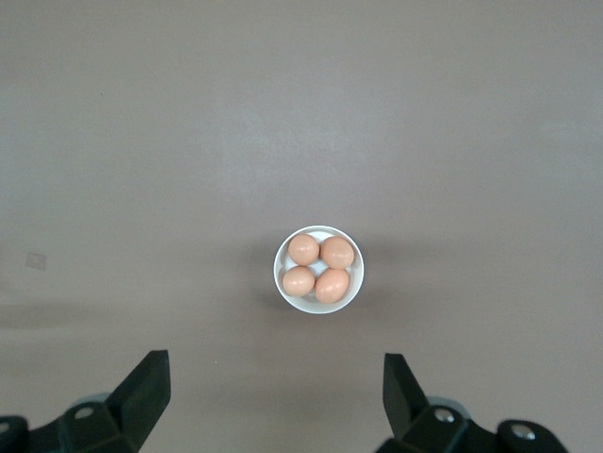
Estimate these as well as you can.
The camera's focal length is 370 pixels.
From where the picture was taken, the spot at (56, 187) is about 52.2cm away.
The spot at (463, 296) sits 53.5cm from the camera.
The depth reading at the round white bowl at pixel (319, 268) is 51.3cm.
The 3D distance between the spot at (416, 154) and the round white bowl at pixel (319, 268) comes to 21.1cm.
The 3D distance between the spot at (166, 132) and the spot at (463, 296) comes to 49.0cm.
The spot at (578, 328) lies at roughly 53.9cm from the camera.
